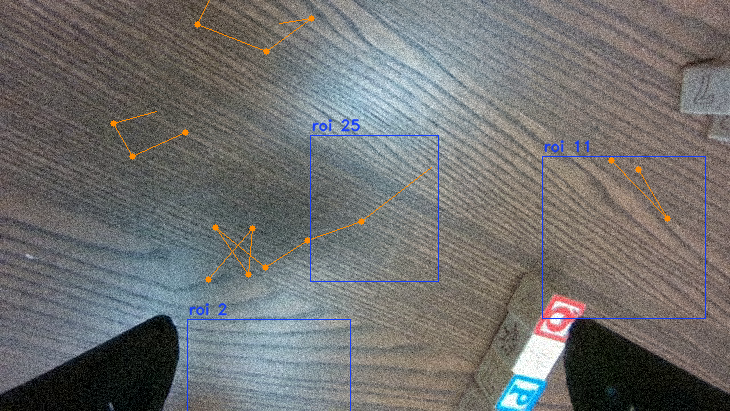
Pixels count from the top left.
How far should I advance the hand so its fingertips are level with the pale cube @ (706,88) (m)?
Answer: Around 0.168 metres.
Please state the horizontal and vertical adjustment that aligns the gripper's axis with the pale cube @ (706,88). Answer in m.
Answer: Right 0.212 metres / up 0.038 metres.
